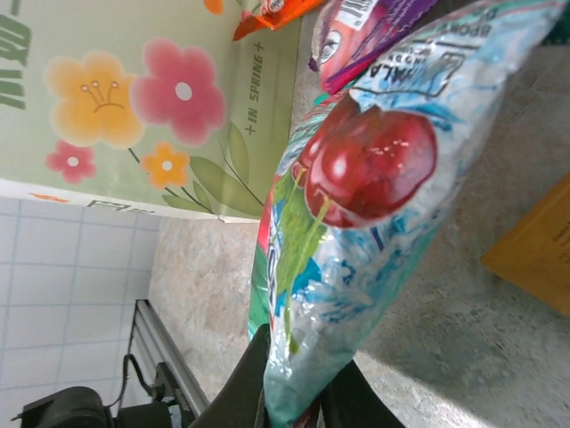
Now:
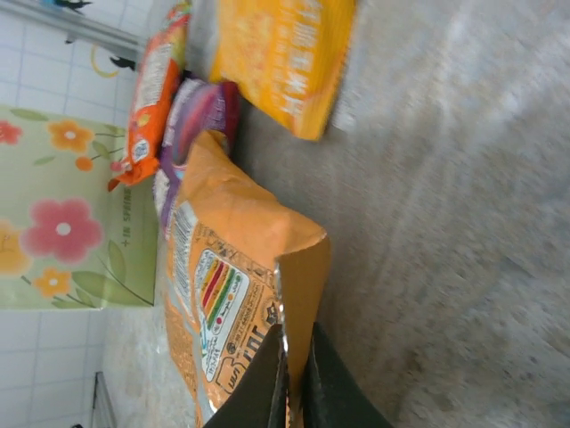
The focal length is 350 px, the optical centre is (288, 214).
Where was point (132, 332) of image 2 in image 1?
[217, 255]
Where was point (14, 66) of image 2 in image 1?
out of view
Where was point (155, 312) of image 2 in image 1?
hidden
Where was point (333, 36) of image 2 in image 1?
out of view
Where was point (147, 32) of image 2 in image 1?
out of view
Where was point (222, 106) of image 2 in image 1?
out of view
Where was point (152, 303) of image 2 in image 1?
hidden
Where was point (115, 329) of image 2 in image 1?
[175, 253]
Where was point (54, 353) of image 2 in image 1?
[94, 273]
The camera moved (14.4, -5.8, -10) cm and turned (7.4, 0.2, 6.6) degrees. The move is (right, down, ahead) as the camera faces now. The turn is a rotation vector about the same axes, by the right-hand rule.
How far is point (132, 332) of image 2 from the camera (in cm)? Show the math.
In image 1: (217, 255)
Lens distortion: small
Corrected for the turn = (217, 255) rotated by (-7.4, -0.2, -6.6) degrees = (222, 310)
Parallax in x = 222 - 132 = 90 px
Pixels from centre = 222 - 288 = -66 px
Depth = (focal length * move right - pixels from centre * move ahead) / parallax = (350 * 14.4 - (-66) * (-10)) / 90 = (5040 - 660) / 90 = 4380 / 90 = 48.7 cm
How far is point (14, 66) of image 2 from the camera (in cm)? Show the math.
In image 1: out of view, so can't triangulate
Depth ~ 68.5 cm
